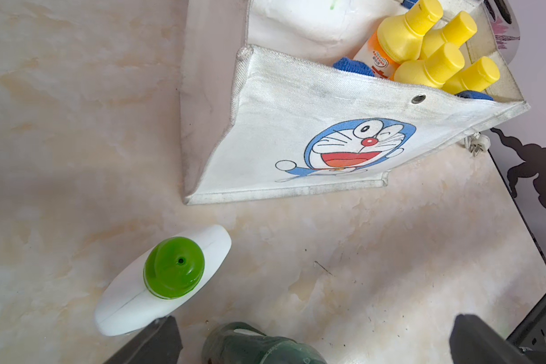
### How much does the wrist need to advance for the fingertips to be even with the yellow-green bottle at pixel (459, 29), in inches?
11.2

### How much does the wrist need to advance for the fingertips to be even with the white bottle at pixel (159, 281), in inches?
1.7

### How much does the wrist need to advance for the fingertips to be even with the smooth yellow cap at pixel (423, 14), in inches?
10.2

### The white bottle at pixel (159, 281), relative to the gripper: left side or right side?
left

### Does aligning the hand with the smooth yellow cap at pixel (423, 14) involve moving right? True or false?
true

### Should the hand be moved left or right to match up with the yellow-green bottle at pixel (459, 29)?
right

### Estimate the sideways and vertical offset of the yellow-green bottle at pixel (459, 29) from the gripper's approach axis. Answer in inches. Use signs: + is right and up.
6.2, 2.6

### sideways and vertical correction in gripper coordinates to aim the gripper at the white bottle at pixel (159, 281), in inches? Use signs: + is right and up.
-2.9, -1.0

